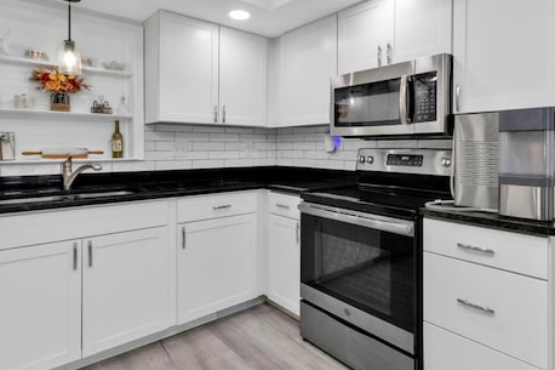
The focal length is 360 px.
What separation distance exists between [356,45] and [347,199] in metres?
1.09

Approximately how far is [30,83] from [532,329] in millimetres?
3090

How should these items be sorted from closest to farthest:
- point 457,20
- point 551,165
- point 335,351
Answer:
point 551,165 < point 457,20 < point 335,351

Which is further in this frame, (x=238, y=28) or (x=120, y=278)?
(x=238, y=28)

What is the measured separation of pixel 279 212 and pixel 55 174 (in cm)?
158

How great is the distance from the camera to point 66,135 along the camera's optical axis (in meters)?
2.56

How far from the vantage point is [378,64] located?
7.41 feet

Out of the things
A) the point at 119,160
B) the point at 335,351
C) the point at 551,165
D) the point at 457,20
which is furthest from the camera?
the point at 119,160

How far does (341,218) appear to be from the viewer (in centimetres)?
207

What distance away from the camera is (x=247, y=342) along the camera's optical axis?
241 cm

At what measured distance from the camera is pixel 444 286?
1.69 m

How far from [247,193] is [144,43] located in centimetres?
143

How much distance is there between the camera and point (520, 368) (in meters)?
1.47

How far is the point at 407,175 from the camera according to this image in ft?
7.88

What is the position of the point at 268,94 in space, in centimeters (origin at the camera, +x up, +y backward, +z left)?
(82, -320, 8)

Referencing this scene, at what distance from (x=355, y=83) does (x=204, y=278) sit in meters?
1.68

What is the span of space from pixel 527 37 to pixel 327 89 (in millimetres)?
1293

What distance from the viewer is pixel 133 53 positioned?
275 centimetres

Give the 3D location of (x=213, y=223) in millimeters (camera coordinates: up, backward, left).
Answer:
(-272, -2579, 453)

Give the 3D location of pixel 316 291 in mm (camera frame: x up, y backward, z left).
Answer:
(-661, -2284, -246)

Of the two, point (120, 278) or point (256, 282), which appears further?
point (256, 282)

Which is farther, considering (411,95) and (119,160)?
(119,160)

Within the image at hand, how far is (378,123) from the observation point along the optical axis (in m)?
2.19
